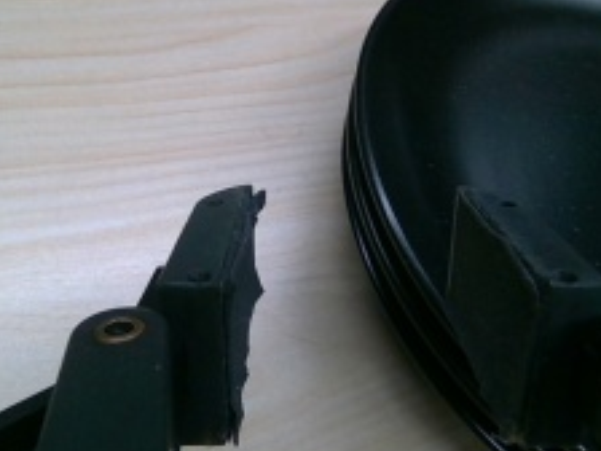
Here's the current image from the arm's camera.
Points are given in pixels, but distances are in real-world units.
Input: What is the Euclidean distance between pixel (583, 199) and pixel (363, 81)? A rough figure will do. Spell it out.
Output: Nine centimetres
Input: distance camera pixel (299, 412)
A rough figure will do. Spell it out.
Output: Sixteen centimetres
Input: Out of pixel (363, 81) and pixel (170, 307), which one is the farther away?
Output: Pixel (363, 81)
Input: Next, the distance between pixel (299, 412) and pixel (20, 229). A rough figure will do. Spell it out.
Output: Ten centimetres
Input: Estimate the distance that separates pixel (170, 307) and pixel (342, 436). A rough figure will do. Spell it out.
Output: Ten centimetres
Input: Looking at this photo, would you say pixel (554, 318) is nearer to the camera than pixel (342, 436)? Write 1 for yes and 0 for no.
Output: 1
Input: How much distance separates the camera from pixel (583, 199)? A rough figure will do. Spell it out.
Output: Nineteen centimetres
